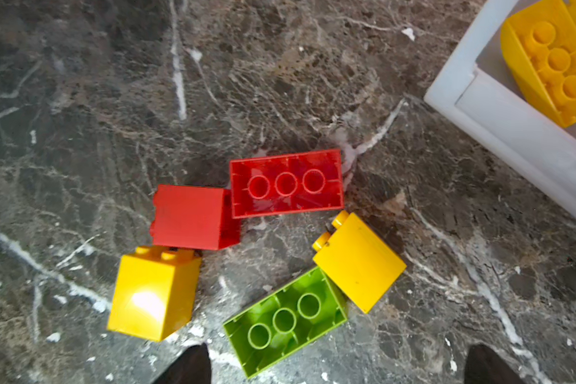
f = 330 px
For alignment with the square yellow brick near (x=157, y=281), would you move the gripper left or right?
left

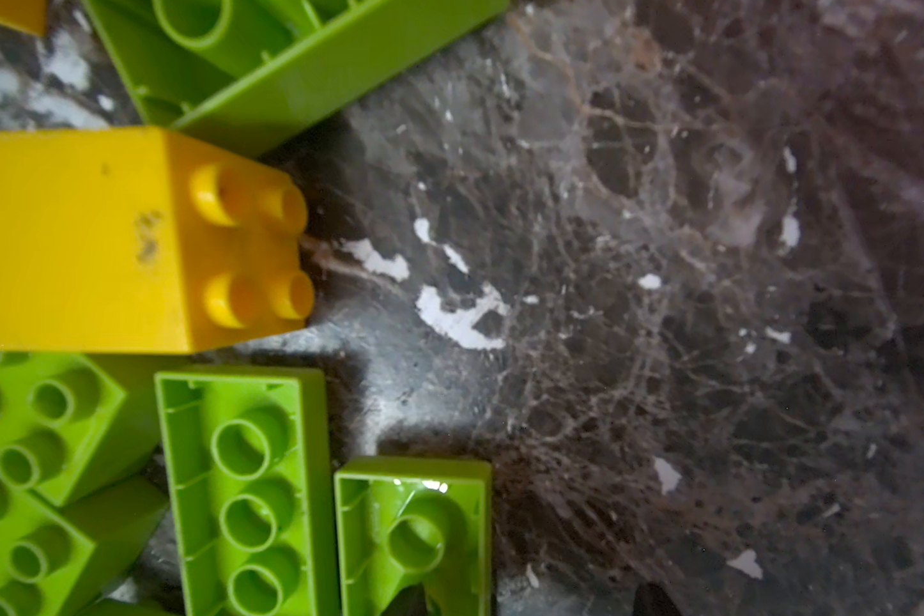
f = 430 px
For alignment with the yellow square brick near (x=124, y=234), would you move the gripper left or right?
left

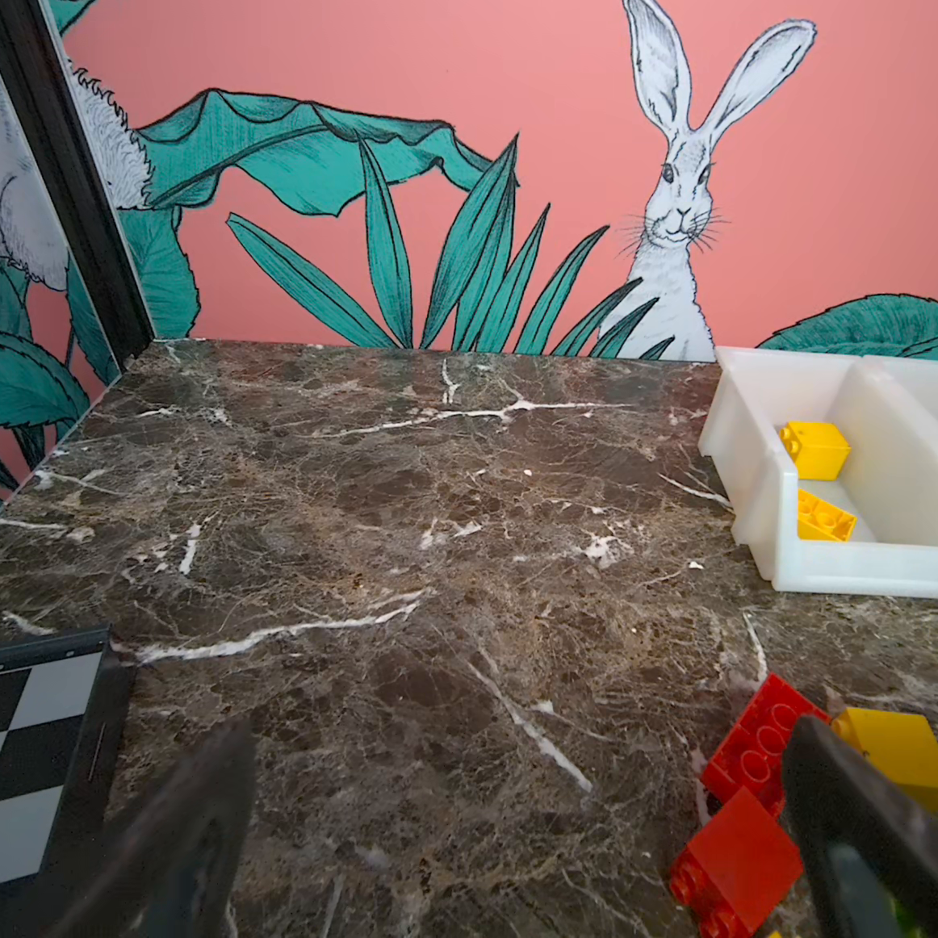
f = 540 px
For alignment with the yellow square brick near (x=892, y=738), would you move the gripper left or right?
right

